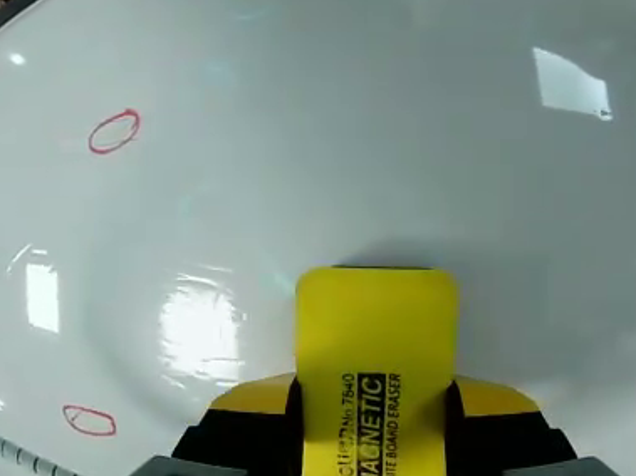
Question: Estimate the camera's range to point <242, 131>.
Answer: The camera is 0.140 meters from point <242, 131>.

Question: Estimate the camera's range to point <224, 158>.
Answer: The camera is 0.141 meters from point <224, 158>.

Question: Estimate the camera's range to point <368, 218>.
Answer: The camera is 0.128 meters from point <368, 218>.

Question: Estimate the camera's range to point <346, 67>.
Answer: The camera is 0.133 meters from point <346, 67>.

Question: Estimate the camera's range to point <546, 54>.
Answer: The camera is 0.117 meters from point <546, 54>.

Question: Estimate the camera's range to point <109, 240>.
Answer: The camera is 0.151 meters from point <109, 240>.

